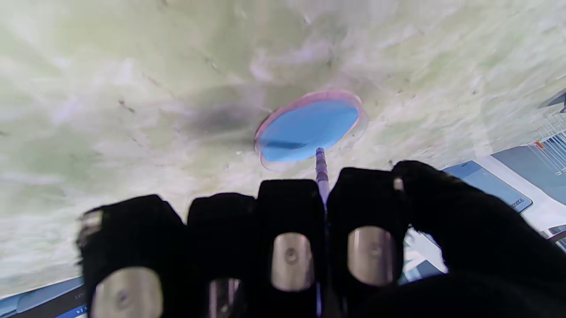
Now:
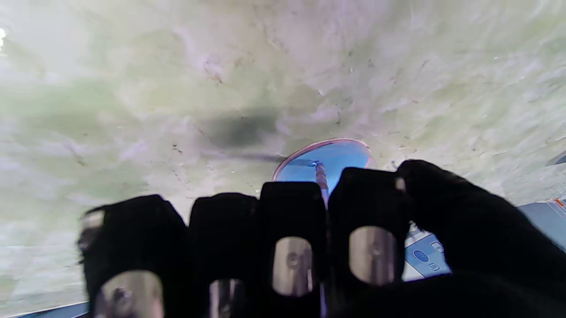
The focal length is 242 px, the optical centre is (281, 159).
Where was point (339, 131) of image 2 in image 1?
[331, 76]
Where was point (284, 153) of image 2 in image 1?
[267, 107]
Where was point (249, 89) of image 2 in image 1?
[209, 15]
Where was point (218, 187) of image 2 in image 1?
[190, 151]
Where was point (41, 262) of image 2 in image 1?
[4, 247]
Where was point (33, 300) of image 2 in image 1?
[14, 283]
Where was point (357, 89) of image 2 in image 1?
[353, 15]
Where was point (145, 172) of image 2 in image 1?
[94, 140]
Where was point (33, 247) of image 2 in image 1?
out of view
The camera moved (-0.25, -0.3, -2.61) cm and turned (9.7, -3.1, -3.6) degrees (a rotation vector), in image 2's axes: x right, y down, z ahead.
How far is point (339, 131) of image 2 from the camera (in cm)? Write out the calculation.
Same point in image 1: (331, 76)
Lens distortion: small
Corrected for the turn = (331, 76) rotated by (-9.7, 3.1, 3.6) degrees = (346, 122)
Disparity in y = 122 − 131 = -9 px, too small to triangulate
Estimated depth ≈ 17.3 cm
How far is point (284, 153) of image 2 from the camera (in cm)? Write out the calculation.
Same point in image 1: (267, 107)
Lens distortion: small
Corrected for the turn = (267, 107) rotated by (-9.7, 3.1, 3.6) degrees = (282, 148)
Disparity in y = 148 − 153 = -5 px, too small to triangulate
Estimated depth ≈ 17.9 cm
